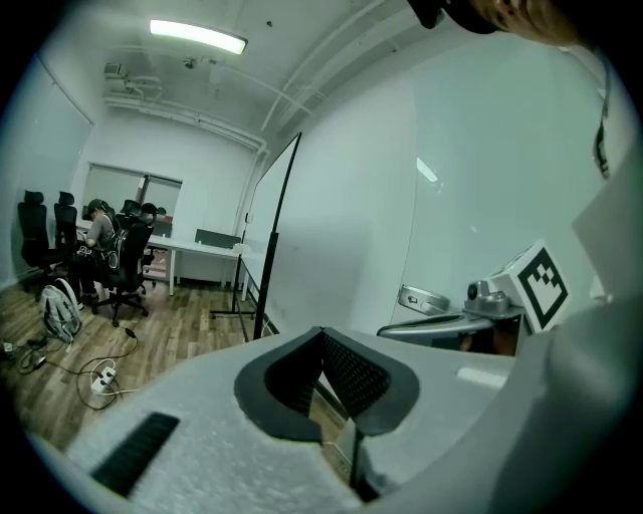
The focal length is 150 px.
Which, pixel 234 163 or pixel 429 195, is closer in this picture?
pixel 429 195

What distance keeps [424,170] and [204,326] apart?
229.0 centimetres

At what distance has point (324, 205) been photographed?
1.331 m

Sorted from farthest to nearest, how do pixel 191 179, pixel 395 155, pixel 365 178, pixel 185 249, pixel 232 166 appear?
pixel 232 166
pixel 191 179
pixel 185 249
pixel 365 178
pixel 395 155

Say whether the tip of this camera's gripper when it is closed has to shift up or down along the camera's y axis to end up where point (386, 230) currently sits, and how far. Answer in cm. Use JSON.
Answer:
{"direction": "up", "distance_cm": 19.9}

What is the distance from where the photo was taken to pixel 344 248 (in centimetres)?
106.4

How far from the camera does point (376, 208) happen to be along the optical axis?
35.70 inches

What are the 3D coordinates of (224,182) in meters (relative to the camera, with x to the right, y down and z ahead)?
(-1.863, -1.400, 2.438)

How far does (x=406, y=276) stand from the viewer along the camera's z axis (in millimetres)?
561

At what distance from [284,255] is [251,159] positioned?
95.60 inches

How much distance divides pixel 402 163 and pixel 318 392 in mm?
1752

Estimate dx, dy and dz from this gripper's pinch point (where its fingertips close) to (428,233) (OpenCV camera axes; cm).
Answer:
(40.0, -13.8, 40.2)

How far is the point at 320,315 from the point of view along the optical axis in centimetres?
113.2

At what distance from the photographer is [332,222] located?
120.6 cm

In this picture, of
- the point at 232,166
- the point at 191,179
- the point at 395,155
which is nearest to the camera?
the point at 395,155

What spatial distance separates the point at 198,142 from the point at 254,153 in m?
1.148

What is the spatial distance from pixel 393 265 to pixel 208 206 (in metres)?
3.069

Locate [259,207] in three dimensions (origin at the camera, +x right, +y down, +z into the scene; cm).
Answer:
(-48.9, -37.7, 110.8)

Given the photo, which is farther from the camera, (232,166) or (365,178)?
(232,166)

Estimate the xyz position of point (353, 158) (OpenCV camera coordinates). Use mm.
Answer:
(259, -821, 1136)

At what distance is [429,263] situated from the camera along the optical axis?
19.59 inches

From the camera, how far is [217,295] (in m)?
2.201

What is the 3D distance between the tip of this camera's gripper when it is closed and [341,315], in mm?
953

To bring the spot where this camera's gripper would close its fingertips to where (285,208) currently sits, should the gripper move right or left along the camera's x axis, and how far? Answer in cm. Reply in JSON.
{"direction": "left", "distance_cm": 50.3}

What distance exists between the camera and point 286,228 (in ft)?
6.048

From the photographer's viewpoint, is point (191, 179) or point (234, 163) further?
point (234, 163)

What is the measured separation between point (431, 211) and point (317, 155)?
61.88 inches
